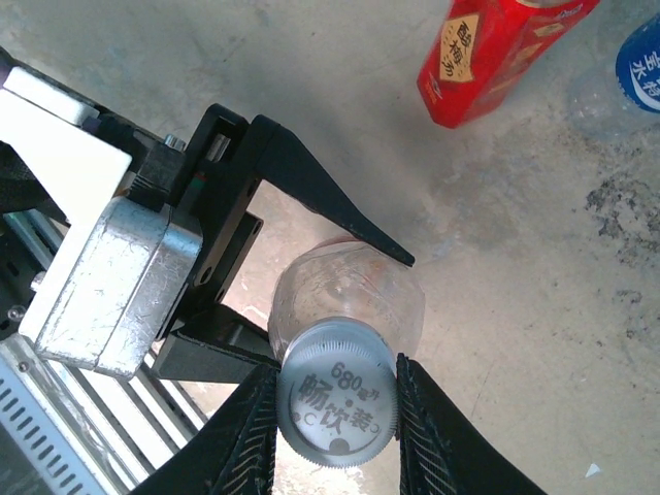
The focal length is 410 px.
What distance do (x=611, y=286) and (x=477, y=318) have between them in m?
0.116

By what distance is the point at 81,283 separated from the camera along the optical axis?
0.091 meters

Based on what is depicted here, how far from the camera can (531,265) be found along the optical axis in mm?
345

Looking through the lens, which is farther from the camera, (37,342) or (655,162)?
(655,162)

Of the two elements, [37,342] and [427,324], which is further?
[427,324]

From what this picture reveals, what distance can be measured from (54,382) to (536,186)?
468 millimetres

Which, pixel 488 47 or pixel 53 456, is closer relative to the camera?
pixel 488 47

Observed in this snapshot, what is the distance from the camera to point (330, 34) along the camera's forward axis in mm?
358

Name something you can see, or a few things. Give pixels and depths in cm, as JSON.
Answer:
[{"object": "white cap", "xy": [335, 407], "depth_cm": 8.9}, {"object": "table", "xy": [516, 258], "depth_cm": 34.6}]

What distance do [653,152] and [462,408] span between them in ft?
0.897

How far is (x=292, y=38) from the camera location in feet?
1.182

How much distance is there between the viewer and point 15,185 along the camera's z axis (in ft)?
0.515

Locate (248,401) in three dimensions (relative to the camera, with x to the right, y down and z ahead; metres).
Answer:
(-0.015, 0.028, 0.072)

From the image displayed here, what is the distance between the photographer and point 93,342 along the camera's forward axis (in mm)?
94

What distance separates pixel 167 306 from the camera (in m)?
0.098

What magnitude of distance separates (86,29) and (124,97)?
7.5 centimetres

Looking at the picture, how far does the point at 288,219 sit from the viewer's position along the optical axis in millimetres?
358

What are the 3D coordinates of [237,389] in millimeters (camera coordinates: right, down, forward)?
(-18, 28, 78)
